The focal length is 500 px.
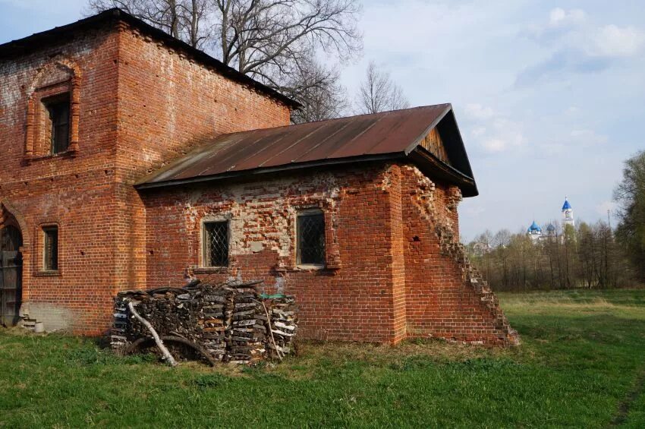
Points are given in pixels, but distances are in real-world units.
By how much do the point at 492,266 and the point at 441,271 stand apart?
34.6m

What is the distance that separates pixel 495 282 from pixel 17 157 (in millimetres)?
35336

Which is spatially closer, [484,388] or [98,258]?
[484,388]

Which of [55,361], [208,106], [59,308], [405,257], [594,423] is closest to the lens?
[594,423]

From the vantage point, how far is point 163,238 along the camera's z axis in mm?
11188

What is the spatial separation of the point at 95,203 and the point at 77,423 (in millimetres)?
6901

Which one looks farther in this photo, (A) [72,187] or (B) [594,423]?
(A) [72,187]

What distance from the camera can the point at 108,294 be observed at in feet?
35.3

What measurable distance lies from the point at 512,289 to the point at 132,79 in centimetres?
3381

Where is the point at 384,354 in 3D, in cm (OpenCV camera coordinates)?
(97, 220, 791)

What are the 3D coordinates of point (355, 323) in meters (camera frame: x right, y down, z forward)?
(0.58, 1.91, 8.87)

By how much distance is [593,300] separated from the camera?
968 inches

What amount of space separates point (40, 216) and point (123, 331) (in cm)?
510

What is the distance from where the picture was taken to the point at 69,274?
1133 cm

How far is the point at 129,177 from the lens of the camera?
1119cm

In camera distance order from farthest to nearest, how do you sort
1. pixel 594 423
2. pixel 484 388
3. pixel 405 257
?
pixel 405 257
pixel 484 388
pixel 594 423

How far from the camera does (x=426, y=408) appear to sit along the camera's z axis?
5285mm

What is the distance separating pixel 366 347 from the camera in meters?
8.41

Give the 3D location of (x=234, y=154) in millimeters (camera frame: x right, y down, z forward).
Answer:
(-1979, -1354, 11391)

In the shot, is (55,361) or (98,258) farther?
(98,258)

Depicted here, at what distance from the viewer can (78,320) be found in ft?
36.4

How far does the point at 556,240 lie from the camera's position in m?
45.1

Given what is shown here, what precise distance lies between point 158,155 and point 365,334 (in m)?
6.68
